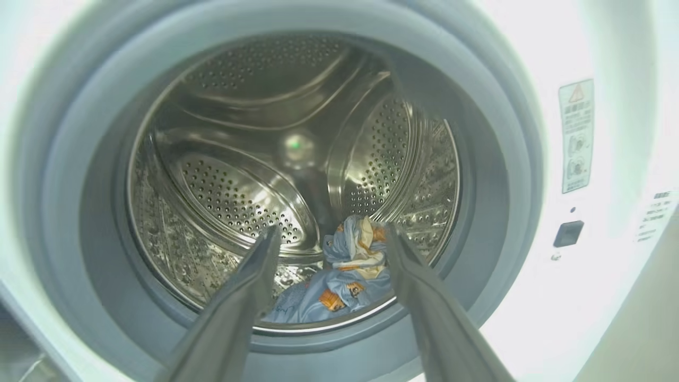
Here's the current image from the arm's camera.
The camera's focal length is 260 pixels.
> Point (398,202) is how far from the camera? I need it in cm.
59.3 cm
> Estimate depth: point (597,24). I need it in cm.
13.9 cm
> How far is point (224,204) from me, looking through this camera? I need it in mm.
516 mm
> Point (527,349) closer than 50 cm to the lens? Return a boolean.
true
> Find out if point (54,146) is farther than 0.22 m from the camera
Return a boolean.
false
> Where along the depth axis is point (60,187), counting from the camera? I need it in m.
0.121 m
